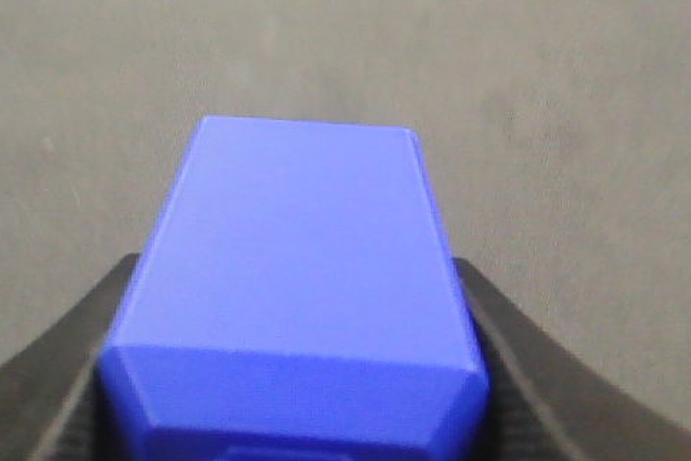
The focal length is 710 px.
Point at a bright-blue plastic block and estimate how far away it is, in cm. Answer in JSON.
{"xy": [291, 354], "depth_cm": 8.4}
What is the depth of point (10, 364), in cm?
8.9
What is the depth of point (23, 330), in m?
0.358
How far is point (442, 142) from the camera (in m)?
0.427
